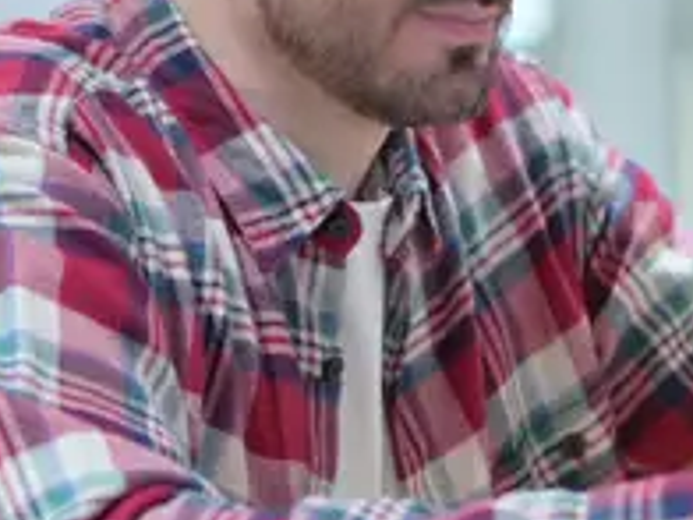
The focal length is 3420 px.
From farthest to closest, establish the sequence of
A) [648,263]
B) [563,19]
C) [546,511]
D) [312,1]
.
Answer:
1. [563,19]
2. [648,263]
3. [312,1]
4. [546,511]

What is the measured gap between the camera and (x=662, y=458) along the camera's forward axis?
1.88m

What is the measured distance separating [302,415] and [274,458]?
2cm

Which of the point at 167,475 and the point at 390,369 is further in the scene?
the point at 390,369

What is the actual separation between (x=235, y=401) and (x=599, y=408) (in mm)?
379

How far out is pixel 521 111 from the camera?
187 cm

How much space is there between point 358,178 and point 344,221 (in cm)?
6

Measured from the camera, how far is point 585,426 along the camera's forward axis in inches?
72.0

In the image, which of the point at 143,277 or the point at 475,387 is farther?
the point at 475,387

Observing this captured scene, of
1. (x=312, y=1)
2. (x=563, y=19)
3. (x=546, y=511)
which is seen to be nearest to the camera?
(x=546, y=511)

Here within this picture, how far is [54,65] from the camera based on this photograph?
1.52m

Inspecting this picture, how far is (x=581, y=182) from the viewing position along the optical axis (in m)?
1.87

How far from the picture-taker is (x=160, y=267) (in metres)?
1.47

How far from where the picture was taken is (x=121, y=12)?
5.34 ft

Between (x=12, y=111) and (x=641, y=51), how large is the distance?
35.8 ft

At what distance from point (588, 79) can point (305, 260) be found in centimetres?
1076

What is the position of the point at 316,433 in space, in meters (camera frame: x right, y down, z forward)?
(-0.01, 0.08, 1.57)

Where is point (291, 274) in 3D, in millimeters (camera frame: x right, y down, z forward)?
(-25, 6, 1564)

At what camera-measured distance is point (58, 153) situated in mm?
1458

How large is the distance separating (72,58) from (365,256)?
19 cm

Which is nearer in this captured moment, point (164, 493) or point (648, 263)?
point (164, 493)

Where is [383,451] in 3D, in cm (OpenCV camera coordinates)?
(2, 9, 165)

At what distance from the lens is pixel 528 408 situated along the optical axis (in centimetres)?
178
